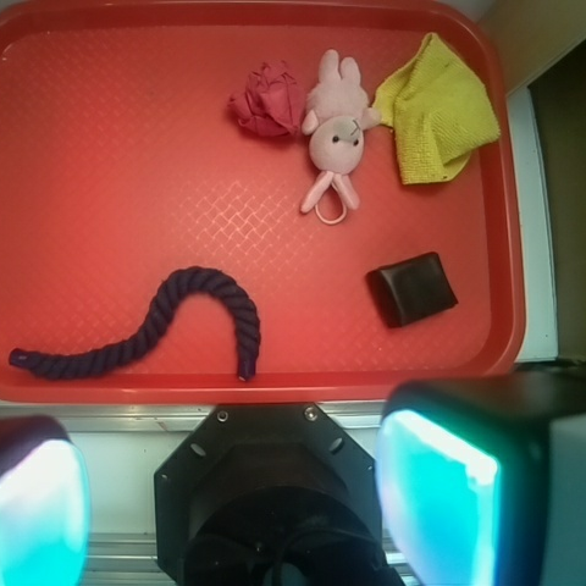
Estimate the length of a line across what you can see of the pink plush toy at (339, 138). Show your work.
Physical size ≈ 4.3 cm
Edge pixels: (302, 130), (362, 144)
Size in pixels = √((362 − 302)² + (144 − 130)²) = 62 px
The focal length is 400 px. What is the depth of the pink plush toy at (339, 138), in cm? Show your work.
Distance from the camera = focal length × physical size / size in pixels = 400 × 4.3 / 62 = 27.7 cm
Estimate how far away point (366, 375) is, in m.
0.285
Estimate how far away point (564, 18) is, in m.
0.226
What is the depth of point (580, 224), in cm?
28.0
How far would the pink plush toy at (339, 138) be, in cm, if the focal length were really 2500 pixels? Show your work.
Distance from the camera = focal length × physical size / size in pixels = 2500 × 4.3 / 62 = 173.4 cm
